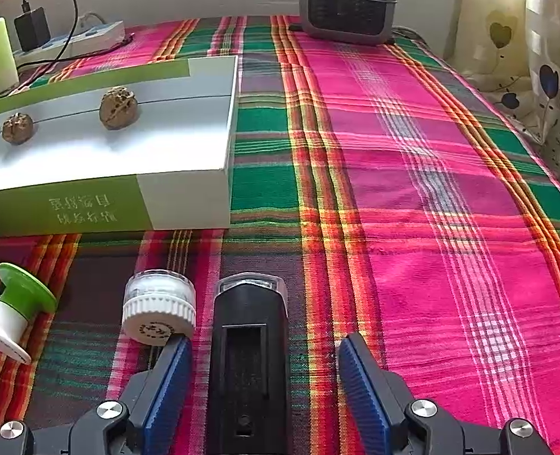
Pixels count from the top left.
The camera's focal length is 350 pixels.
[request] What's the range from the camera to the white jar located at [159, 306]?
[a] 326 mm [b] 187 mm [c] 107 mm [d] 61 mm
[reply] c
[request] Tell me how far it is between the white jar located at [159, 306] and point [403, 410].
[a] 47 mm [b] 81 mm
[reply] b
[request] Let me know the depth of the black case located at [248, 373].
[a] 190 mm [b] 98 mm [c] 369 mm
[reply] b
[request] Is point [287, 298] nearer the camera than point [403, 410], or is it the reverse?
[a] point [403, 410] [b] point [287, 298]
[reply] a
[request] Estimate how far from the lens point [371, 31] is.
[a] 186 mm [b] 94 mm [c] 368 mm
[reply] c
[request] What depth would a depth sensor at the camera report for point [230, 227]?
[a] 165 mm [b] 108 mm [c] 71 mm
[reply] a
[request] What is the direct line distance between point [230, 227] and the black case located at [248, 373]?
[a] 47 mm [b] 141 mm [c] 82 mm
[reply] c
